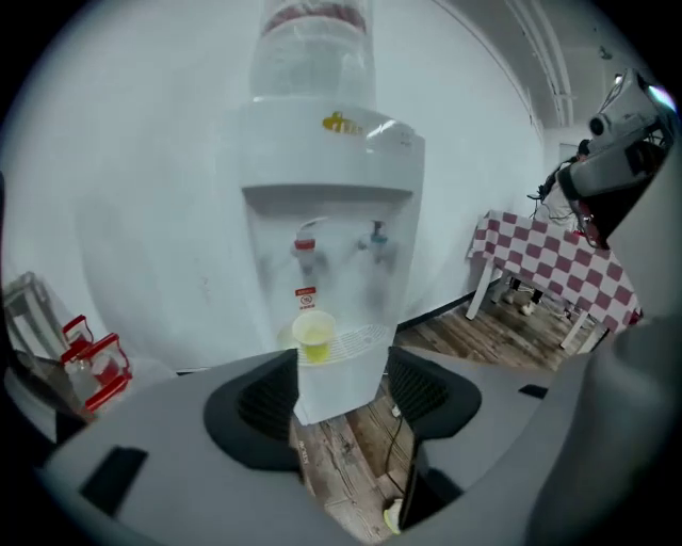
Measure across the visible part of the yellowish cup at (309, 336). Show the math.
True size ≈ 7.1 cm
Opposite edges: (294, 336), (333, 336)
Size in pixels = 333 − 294 = 39 px
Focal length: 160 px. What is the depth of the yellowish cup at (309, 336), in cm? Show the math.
Distance from the camera = focal length × true size / size in pixels = 160 × 7.1 / 39 = 29.1 cm
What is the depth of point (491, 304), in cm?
109.8
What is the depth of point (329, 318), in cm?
29.3
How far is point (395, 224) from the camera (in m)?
0.250
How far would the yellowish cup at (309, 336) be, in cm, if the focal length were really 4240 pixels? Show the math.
Distance from the camera = focal length × true size / size in pixels = 4240 × 7.1 / 39 = 771.9 cm
